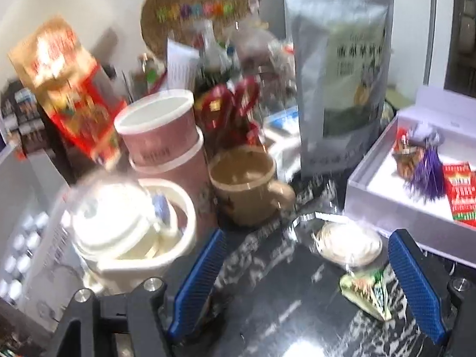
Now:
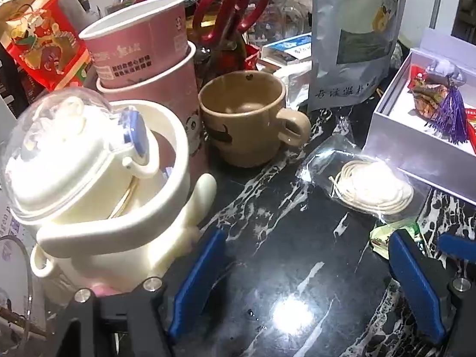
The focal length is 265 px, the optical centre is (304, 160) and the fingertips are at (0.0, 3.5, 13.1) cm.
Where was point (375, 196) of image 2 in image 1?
[346, 251]
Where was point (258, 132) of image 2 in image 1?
[255, 200]
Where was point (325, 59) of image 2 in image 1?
[312, 134]
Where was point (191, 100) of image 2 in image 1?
[201, 176]
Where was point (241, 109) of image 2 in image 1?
[244, 178]
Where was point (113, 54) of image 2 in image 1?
[142, 144]
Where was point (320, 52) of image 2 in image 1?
[307, 130]
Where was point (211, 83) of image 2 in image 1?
[218, 160]
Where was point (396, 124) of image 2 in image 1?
[366, 193]
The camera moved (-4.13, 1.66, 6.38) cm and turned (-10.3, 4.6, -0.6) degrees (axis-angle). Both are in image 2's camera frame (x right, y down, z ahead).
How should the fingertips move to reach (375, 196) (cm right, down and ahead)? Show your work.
Match in image 1: (346, 251)
Lens distortion: small
Without the rotation = (346, 251) rotated by (10.3, -4.6, 0.6) degrees = (322, 200)
Parallax in x = 322 − 375 = -53 px
Pixels from centre = 322 − 304 = 18 px
Depth = (focal length × move right − pixels from centre × move ahead) ÷ parallax = (265 × (-4.13) − 18 × 6.38) ÷ (-53) = (-1094.45 − 114.84) ÷ (-53) = -1209.29 ÷ (-53) = 22.8 cm
Right of the camera ≈ 6.4 cm
Down from the camera ≈ 3.2 cm
Offset = (right, down, depth) − fingertips = (6.4, 3.2, 22.8) − (0.0, 3.5, 13.1) = (6.4, -0.3, 9.7) cm
Would closing now pinch that exact spot? no
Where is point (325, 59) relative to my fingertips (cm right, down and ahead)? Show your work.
Match in image 1: (312, 134)
Lens distortion: small
Without the rotation = (312, 134) rotated by (10.3, -4.6, 0.6) degrees = (291, 84)
Parallax in x = 291 − 325 = -34 px
Pixels from centre = 291 − 304 = -13 px
Depth = (focal length × move right − pixels from centre × move ahead) ÷ parallax = (265 × (-4.13) − (-13) × 6.38) ÷ (-34) = (-1094.45 − (-82.94)) ÷ (-34) = -1011.51 ÷ (-34) = 29.8 cm
Right of the camera ≈ 2.5 cm
Down from the camera ≈ -12.0 cm
Offset = (right, down, depth) − fingertips = (2.5, -12.0, 29.8) − (0.0, 3.5, 13.1) = (2.5, -15.5, 16.7) cm
Would closing now pinch that exact spot? no
